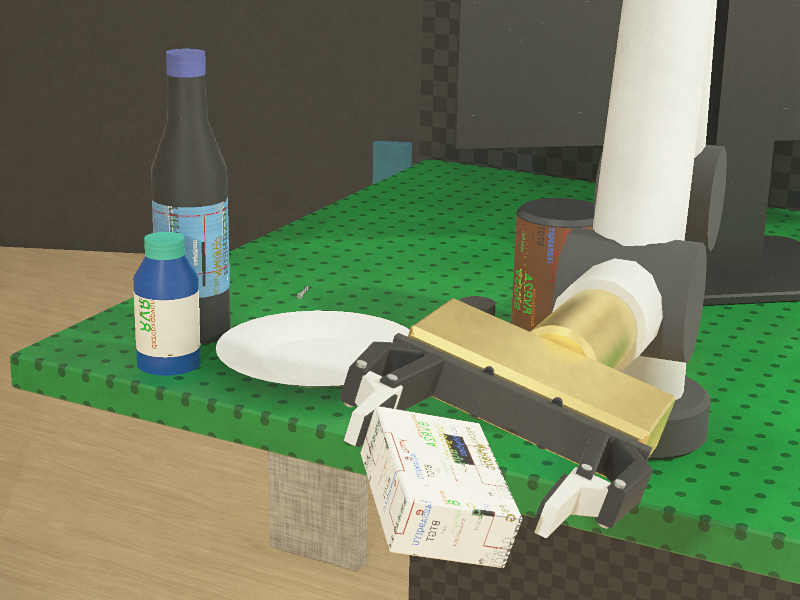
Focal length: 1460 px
Input: Would you say the box at (439, 488) or the plate at (303, 346) is farther from the camera? Reply in plain English.
Output: That's the plate.
Input: teleop here, will the box at (439, 488) fit between the pads at 30 millimetres open?
Output: No.
Input: Give the depth of the bottle at (194, 188) relative to the camera. [mm] Reply in plain English.
Output: About 1131 millimetres from the camera.
